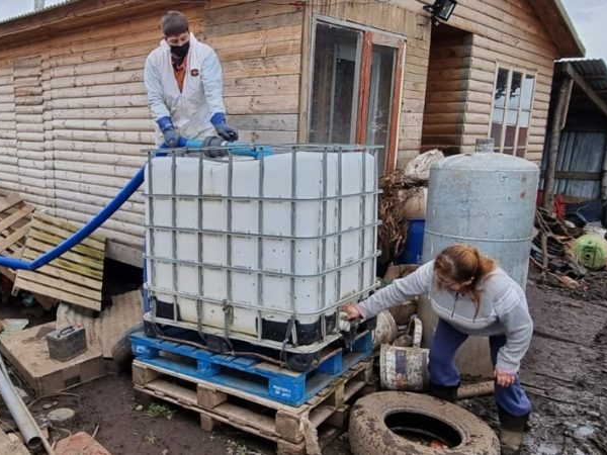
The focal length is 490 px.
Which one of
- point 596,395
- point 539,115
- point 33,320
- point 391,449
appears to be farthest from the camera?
point 539,115

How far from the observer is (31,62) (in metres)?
8.00

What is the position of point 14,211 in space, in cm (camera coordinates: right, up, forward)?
(-435, 24, 758)

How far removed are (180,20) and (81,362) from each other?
2.86 m

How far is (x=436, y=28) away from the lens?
707 centimetres

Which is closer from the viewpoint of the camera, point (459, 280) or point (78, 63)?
point (459, 280)

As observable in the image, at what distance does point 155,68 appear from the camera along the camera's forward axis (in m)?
4.16

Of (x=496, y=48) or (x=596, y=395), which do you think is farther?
(x=496, y=48)

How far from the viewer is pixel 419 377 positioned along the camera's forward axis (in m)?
3.74

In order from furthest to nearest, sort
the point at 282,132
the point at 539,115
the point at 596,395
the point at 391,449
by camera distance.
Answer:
the point at 539,115 > the point at 282,132 > the point at 596,395 > the point at 391,449

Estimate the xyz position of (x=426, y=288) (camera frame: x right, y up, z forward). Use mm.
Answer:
(856, -426, 3357)

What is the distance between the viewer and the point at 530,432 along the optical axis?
11.6ft

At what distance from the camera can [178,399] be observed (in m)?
3.48

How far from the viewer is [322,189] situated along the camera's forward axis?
294cm

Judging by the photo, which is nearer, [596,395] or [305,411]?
[305,411]

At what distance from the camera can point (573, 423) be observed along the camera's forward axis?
363cm

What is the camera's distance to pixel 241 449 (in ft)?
10.7

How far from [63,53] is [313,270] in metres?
6.31

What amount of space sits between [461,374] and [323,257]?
2121mm

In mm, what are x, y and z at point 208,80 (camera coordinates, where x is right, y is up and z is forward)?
(-773, 1209, 4052)

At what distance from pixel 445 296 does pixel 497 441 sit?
3.07 feet

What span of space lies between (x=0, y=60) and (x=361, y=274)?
8346 millimetres

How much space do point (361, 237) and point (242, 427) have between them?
151cm
